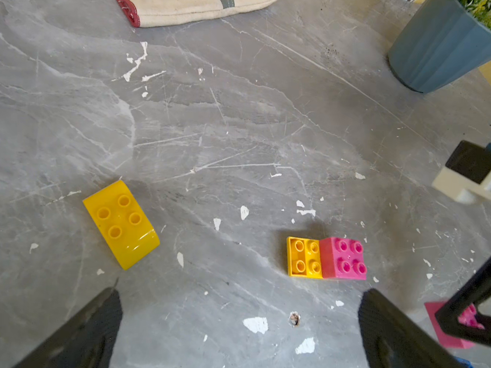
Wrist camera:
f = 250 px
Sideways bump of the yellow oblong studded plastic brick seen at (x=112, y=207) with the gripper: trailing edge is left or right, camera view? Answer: right
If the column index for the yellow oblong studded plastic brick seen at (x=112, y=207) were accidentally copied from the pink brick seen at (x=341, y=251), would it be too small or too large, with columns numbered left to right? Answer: too large
